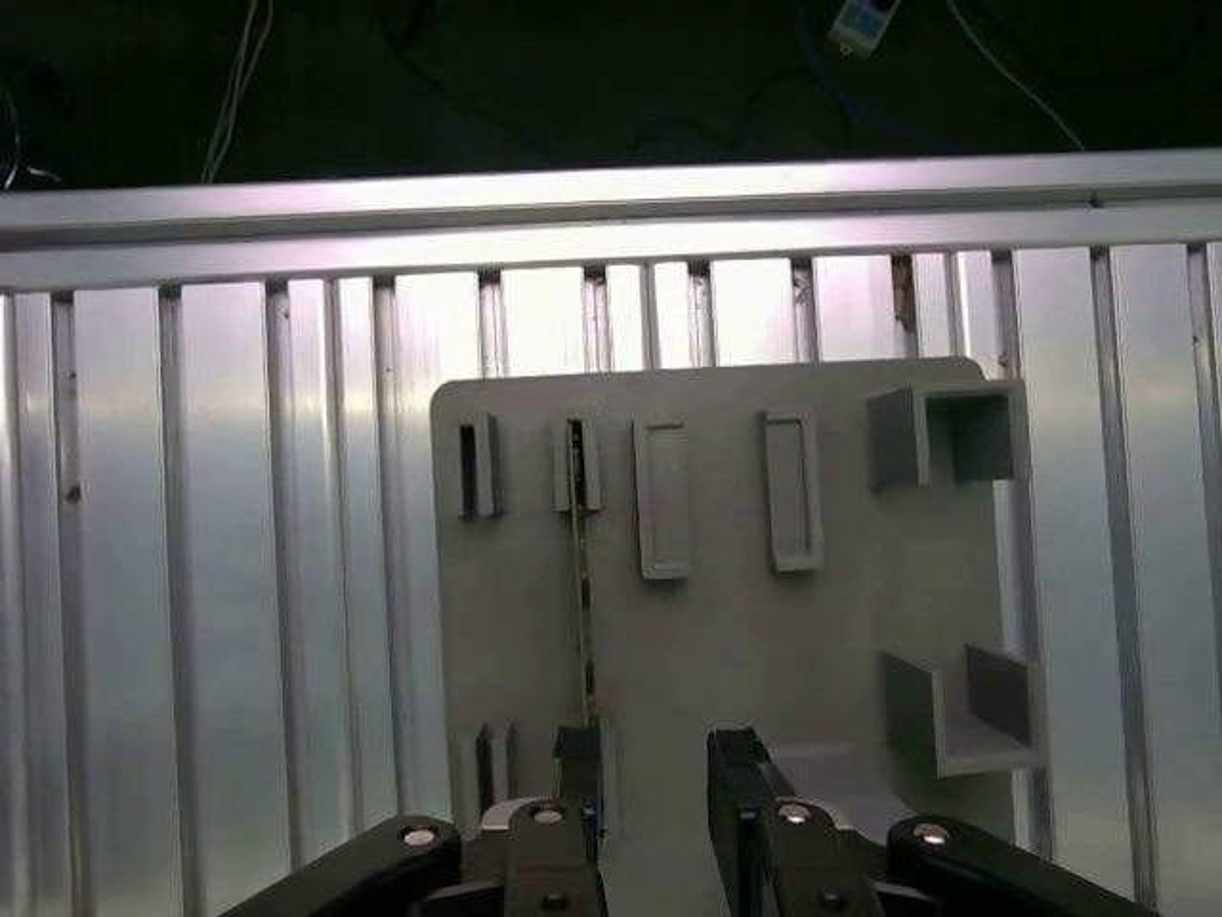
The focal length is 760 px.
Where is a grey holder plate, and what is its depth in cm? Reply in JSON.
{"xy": [726, 648], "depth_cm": 27.6}
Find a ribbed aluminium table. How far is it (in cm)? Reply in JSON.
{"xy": [231, 574], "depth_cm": 27.8}
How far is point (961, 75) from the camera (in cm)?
115.2
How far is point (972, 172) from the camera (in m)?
0.293
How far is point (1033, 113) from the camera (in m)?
1.158
